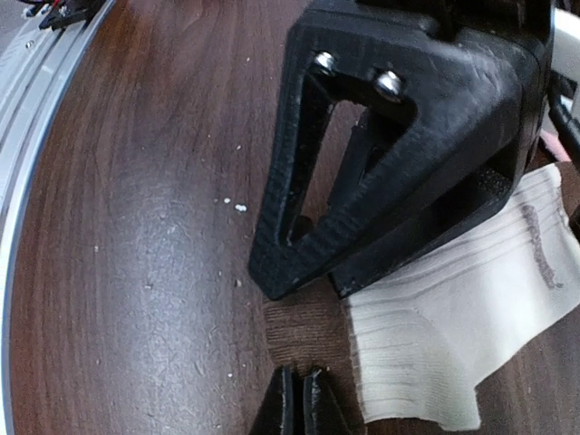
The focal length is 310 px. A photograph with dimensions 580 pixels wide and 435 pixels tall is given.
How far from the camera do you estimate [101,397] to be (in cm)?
9.2

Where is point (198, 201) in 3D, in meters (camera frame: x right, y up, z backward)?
(-0.042, 0.006, -0.130)

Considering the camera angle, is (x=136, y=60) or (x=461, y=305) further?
(x=136, y=60)

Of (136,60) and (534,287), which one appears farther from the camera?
(136,60)

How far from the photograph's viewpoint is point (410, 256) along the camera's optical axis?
9.4 cm

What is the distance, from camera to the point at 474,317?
4.39 inches

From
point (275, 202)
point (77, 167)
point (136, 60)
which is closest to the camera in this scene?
point (275, 202)

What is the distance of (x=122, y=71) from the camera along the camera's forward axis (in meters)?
0.169

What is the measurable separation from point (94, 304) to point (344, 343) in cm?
10.4

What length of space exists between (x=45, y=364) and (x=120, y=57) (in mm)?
198

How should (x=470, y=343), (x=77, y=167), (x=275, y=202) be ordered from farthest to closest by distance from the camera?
(x=77, y=167) > (x=470, y=343) > (x=275, y=202)

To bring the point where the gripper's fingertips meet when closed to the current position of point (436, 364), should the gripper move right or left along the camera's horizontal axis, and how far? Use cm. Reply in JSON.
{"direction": "right", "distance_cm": 5.5}

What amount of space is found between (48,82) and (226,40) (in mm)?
143

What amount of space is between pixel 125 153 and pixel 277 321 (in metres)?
0.112

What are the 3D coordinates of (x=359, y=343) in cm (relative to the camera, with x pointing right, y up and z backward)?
(2.4, -4.8, -10.8)

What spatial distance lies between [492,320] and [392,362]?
0.168 ft

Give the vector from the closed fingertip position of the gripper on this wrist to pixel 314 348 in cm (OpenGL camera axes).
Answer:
(0.6, 0.5, -1.5)

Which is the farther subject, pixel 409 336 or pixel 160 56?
pixel 160 56

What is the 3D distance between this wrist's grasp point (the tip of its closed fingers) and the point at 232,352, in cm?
2.8

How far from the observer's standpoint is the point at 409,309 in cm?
11.3

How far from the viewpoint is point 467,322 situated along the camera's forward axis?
0.364 ft

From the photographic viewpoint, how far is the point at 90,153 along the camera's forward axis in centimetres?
14.0

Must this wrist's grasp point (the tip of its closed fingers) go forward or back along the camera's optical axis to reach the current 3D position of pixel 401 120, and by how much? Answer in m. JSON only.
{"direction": "back", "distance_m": 0.024}

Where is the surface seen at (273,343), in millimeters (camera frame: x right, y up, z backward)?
(-8, -48, -107)

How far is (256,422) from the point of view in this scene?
6.1cm

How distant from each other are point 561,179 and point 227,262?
198 mm

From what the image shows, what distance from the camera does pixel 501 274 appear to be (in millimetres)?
120
